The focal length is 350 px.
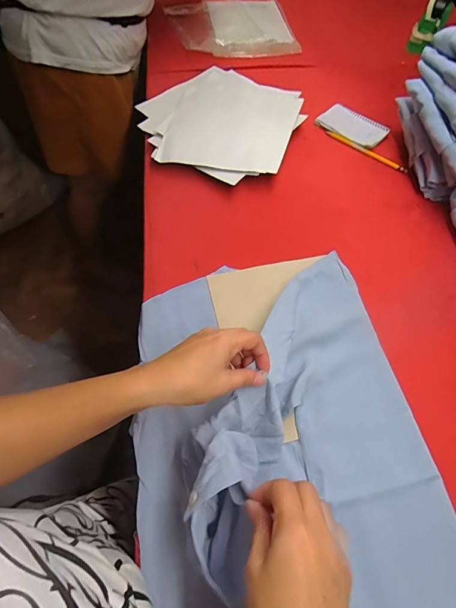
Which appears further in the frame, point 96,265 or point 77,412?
point 96,265

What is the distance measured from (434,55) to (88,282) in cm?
137.2

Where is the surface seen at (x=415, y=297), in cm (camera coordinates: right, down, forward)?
(28.9, -1.1, 54.3)

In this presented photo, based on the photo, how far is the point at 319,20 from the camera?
101.6 centimetres

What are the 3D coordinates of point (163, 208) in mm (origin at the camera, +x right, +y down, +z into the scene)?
(-113, -167, 617)

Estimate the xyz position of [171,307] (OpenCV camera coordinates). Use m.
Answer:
(-0.081, 0.006, 0.506)

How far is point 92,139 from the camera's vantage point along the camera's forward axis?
93.7 cm

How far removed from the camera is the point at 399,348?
52.7cm

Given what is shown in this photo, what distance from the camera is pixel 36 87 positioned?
0.82 meters

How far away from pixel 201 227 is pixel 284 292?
0.23m

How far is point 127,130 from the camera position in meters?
0.94

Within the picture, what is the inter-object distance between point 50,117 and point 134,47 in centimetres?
27.1

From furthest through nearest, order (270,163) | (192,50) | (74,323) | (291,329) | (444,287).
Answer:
(74,323)
(192,50)
(270,163)
(444,287)
(291,329)

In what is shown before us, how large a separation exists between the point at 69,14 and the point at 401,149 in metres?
0.71

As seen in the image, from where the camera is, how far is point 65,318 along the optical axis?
1.41 m

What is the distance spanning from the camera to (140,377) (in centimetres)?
31.3

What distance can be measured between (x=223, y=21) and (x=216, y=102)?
1.728ft

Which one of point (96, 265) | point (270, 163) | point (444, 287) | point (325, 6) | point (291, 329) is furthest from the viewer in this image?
point (96, 265)

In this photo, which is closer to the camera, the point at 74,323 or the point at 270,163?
the point at 270,163

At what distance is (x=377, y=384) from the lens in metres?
0.45

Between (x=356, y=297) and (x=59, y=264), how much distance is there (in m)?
1.45

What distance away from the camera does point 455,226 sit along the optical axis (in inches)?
22.50

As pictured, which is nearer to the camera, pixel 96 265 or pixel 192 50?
pixel 192 50
